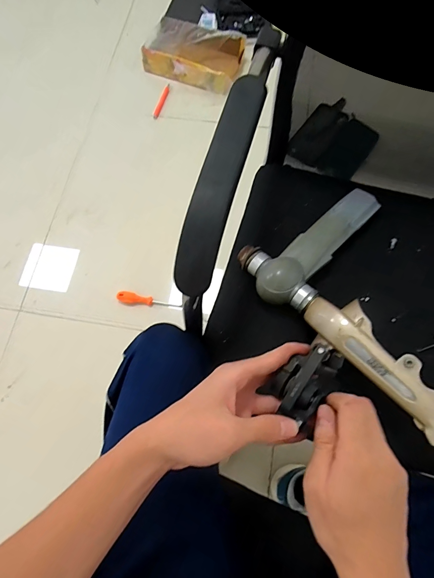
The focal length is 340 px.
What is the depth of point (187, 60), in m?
1.297
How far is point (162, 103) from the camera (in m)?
1.301
